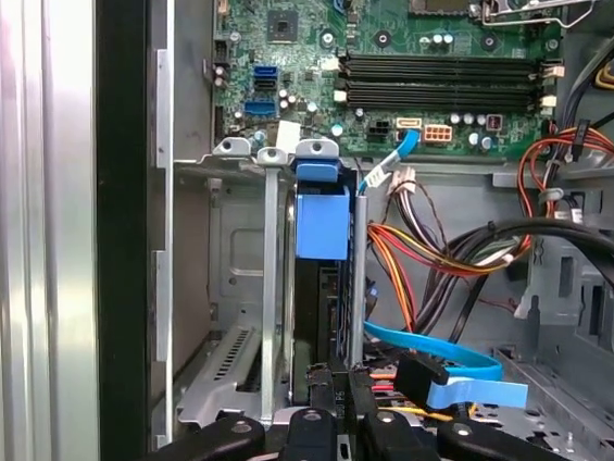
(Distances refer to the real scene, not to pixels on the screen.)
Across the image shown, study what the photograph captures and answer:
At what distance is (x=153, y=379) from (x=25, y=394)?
0.836ft

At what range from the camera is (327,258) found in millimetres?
175

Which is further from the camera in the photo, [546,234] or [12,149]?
[12,149]

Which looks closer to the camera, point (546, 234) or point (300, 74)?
point (546, 234)

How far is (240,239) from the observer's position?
13.04 inches

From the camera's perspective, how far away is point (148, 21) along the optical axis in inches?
6.18

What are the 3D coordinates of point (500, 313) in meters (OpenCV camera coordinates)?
(0.149, 0.064, 0.330)

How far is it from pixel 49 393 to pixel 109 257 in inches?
10.18

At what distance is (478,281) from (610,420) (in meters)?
0.119

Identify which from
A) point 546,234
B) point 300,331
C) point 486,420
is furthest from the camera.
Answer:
point 546,234

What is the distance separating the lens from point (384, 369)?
0.855 feet

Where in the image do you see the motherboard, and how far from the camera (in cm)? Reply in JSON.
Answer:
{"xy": [393, 51], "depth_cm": 30.3}

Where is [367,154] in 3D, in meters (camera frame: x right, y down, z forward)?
(0.044, -0.055, 0.312)

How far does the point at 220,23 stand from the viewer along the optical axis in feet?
1.001

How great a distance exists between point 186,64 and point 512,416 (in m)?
0.272

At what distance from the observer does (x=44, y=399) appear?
346 millimetres

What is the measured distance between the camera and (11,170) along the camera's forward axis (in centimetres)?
33.4

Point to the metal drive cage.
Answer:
[240, 162]

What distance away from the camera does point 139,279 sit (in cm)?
16.2
